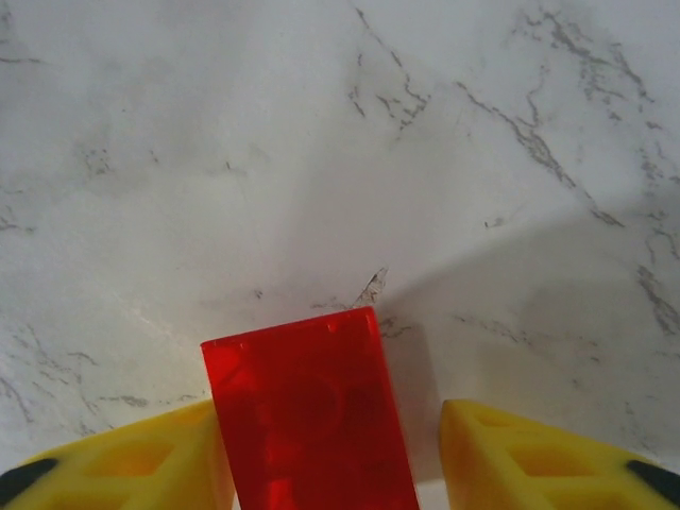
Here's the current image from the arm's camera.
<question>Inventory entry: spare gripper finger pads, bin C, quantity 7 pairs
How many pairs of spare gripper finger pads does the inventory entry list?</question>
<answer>The entry lists 7 pairs of spare gripper finger pads.</answer>
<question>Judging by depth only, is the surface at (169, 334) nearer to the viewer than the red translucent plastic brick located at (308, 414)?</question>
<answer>No</answer>
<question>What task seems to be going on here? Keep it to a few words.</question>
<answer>Picking up or placing a block</answer>
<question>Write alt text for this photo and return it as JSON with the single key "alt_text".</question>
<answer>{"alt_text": "A red translucent block between two yellow gripper fingers, over a white marble-patterned surface"}</answer>
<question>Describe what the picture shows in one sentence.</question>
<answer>A shiny red block sits between the yellow fingers of a gripper, above a white surface with grey marble-like veins.</answer>
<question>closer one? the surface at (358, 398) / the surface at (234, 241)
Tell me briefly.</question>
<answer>That's the surface at (358, 398).</answer>
